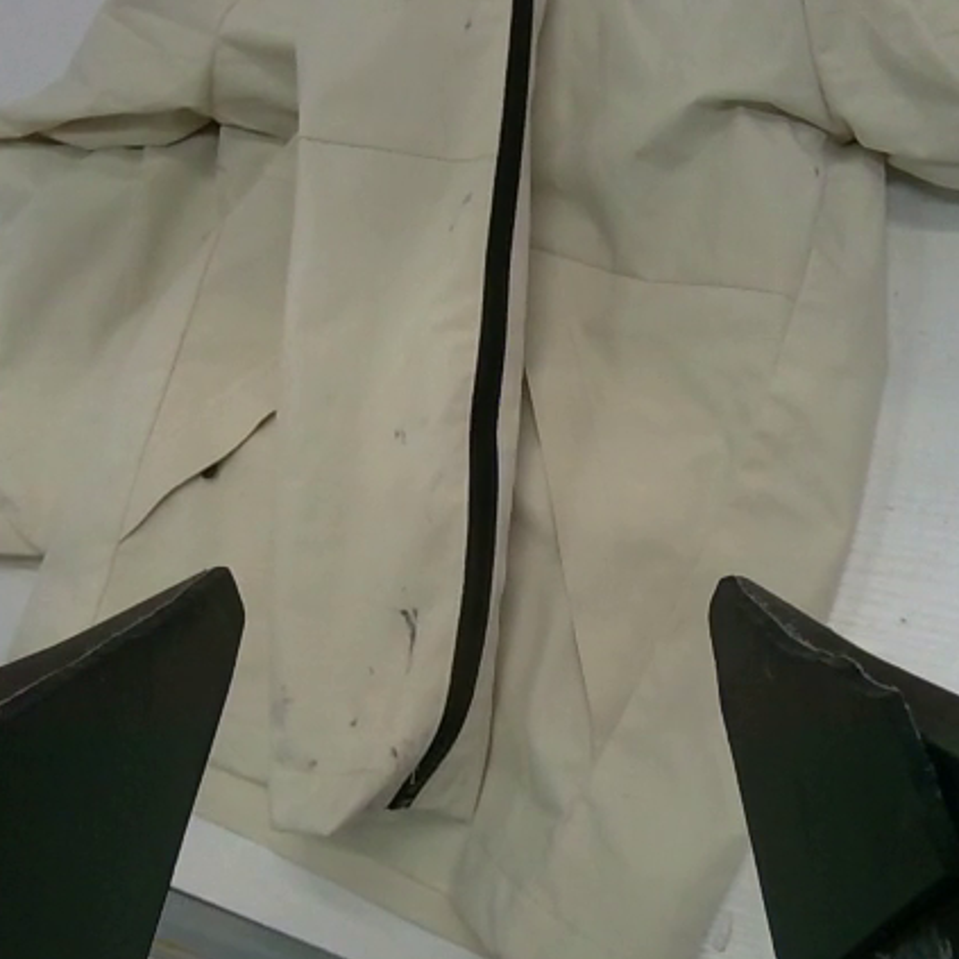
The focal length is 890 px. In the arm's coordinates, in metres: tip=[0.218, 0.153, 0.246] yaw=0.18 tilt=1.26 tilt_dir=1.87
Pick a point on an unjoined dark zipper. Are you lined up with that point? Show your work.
Unjoined dark zipper: at (481, 502)
Where the gripper would land if lowered straight down: (673, 722)
Offset right in the image ≈ -0.064 m
Offset up in the image ≈ 0.081 m
Image right, in the arm's axes = (cos(yaw), sin(yaw)) = (cos(0.18), sin(0.18)) = (0.984, 0.179)
Image up, in the arm's axes = (-sin(yaw), cos(yaw)) = (-0.179, 0.984)
Move = offset right · image right + offset up · image up = -0.064 · (0.984, 0.179) + 0.081 · (-0.179, 0.984) = (-0.077, 0.068) m
Target = tip + move = (0.218, 0.153) + (-0.077, 0.068) = (0.141, 0.221) m
Distance to move = √((-0.077)² + 0.068²) = 0.103 m
Lined up (within 0.02 m)? 0.103 ≥ 0.02, so no
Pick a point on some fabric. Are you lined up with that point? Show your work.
Fabric: at (431, 279)
Where the gripper would land if lowered straight down: (673, 722)
Offset right in the image ≈ -0.080 m
Offset up in the image ≈ 0.172 m
Image right, in the arm's axes = (cos(yaw), sin(yaw)) = (cos(0.18), sin(0.18)) = (0.984, 0.179)
Image up, in the arm's axes = (-sin(yaw), cos(yaw)) = (-0.179, 0.984)
Move = offset right · image right + offset up · image up = -0.080 · (0.984, 0.179) + 0.172 · (-0.179, 0.984) = (-0.110, 0.155) m
Target = tip + move = (0.218, 0.153) + (-0.110, 0.155) = (0.108, 0.308) m
Distance to move = √((-0.110)² + 0.155²) = 0.190 m
Lined up (within 0.02 m)? 0.190 ≥ 0.02, so no
